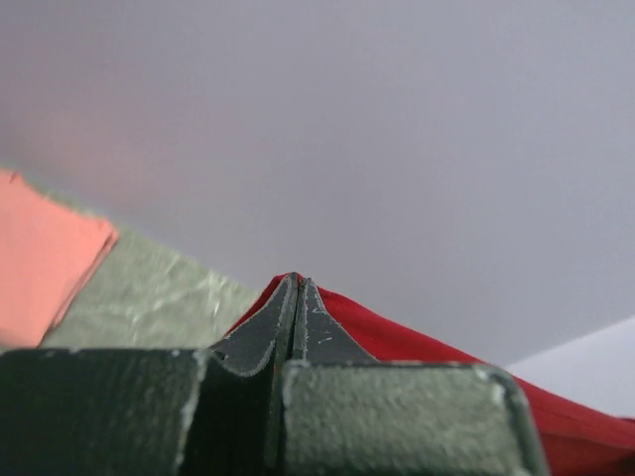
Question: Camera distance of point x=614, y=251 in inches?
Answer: 26.0 inches

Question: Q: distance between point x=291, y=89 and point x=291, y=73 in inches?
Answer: 0.8 inches

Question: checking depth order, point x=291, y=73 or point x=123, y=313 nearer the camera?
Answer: Point x=291, y=73

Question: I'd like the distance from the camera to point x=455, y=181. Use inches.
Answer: 23.1 inches

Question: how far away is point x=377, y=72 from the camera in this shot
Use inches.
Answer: 19.0 inches

